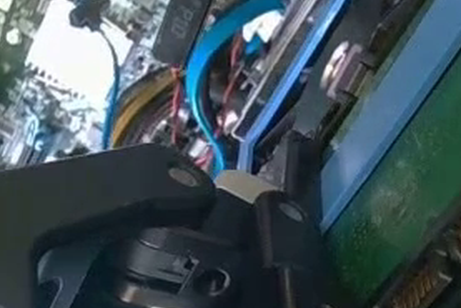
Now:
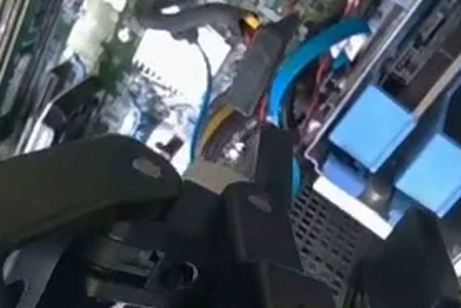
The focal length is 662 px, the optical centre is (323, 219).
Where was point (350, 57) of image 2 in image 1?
[264, 38]
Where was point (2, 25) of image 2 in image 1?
out of view
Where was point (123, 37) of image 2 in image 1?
[12, 39]
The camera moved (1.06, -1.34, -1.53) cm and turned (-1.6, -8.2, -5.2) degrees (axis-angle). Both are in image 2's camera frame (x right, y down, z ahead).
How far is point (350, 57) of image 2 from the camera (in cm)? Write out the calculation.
Match in image 1: (264, 38)
Lens distortion: small
With the camera's turn undone = (264, 38) rotated by (1.6, 8.2, 5.2) degrees = (376, 18)
Parallax in y = 18 - 57 = -39 px
Pixels from centre = 18 - 219 = -201 px
Depth = (focal length * move down - pixels from centre * move ahead) / parallax = (662 * (-1.34) - (-201) * (-1.53)) / (-39) = (-887.08 - 307.53) / (-39) = -1194.61 / (-39) = 30.6 cm
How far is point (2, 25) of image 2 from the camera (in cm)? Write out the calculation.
Match in image 1: out of view, so can't triangulate
Depth by eye: about 39.5 cm
